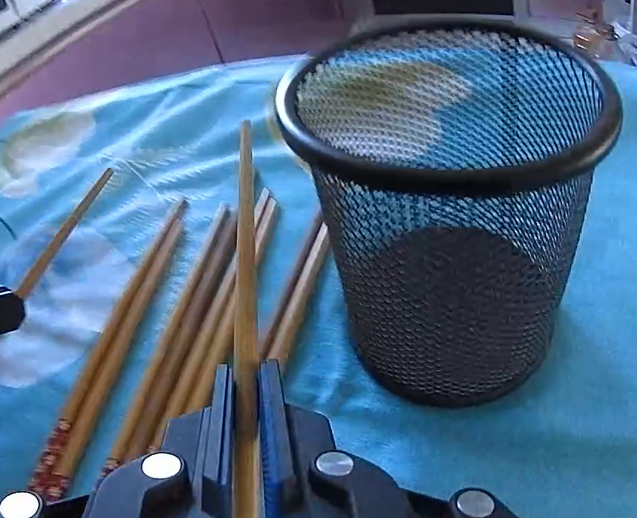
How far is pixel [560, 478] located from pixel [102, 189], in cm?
29.9 cm

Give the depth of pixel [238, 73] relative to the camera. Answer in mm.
328 mm

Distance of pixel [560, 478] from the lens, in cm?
11.7 cm

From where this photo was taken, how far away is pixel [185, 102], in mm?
318 mm

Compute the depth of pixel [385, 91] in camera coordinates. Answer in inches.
5.5 in

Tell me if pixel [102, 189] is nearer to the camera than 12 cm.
No

